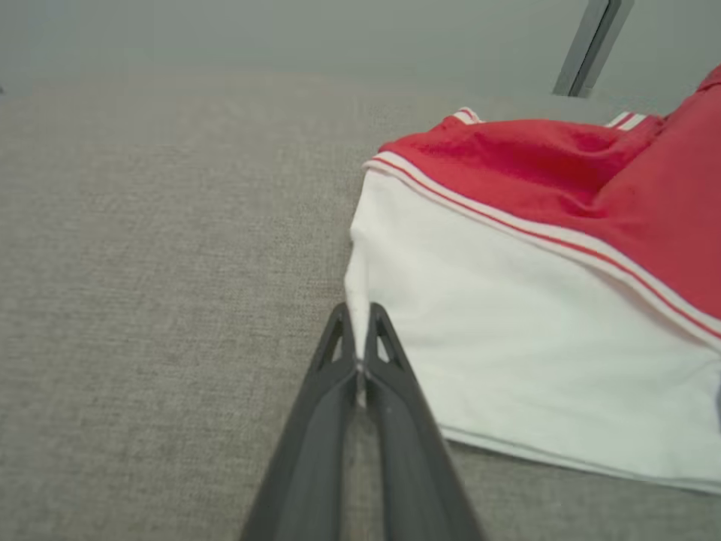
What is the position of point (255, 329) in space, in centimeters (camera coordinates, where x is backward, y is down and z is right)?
(-12.6, 2.0, -3.6)

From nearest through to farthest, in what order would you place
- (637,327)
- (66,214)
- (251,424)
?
(251,424), (637,327), (66,214)

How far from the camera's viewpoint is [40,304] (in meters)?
0.132

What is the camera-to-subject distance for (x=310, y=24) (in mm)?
539

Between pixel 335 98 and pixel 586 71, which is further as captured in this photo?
pixel 586 71

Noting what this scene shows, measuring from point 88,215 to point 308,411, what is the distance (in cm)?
15.7

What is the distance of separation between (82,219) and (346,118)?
158 mm

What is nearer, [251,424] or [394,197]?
[251,424]

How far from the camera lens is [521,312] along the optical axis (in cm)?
13.3

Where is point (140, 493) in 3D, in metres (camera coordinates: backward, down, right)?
(-0.094, 0.059, -0.058)

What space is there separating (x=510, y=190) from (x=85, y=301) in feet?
0.606

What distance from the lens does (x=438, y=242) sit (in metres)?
0.154

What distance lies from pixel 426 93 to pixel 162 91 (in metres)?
0.195

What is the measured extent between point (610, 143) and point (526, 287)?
0.398ft

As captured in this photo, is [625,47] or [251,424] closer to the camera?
[251,424]

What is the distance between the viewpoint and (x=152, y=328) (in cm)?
12.5

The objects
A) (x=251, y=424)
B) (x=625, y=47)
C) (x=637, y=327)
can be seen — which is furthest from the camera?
(x=625, y=47)

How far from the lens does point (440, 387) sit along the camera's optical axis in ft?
0.374

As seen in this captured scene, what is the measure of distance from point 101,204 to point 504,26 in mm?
578

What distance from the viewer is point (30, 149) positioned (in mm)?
209

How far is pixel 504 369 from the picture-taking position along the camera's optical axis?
0.120 meters

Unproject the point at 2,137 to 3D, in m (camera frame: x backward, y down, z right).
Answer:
(-0.222, -0.082, -0.218)

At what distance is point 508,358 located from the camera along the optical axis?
0.401 feet
